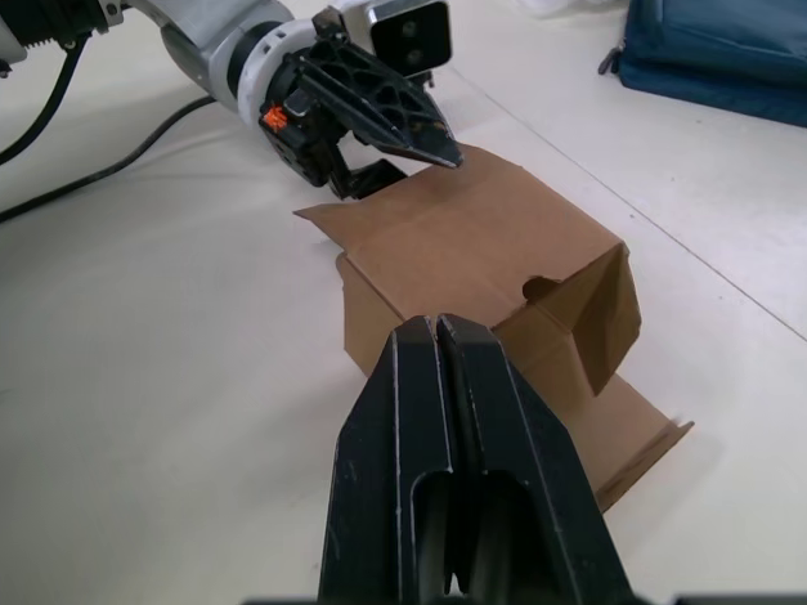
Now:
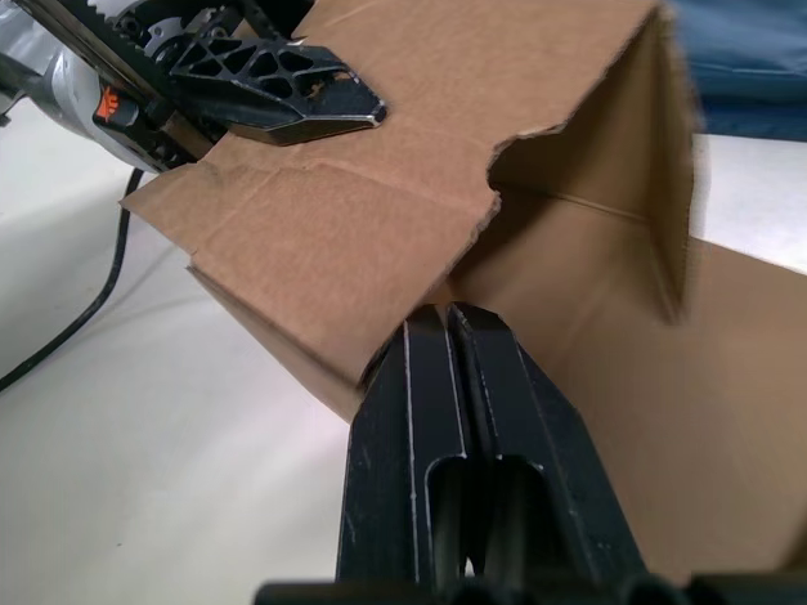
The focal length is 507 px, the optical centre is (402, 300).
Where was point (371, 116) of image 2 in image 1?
moved
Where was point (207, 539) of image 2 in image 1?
[226, 404]
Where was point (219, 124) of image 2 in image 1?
moved
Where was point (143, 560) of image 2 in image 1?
[172, 415]
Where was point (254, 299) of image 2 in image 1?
moved
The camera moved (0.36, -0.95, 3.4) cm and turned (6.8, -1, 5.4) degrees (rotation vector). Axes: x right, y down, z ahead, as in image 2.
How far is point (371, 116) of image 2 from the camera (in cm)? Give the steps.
Same point in image 1: it moved, so can't triangulate
Estimated depth ≈ 11.8 cm
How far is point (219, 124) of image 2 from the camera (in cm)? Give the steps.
Same point in image 1: it moved, so can't triangulate
Estimated depth ≈ 14.9 cm
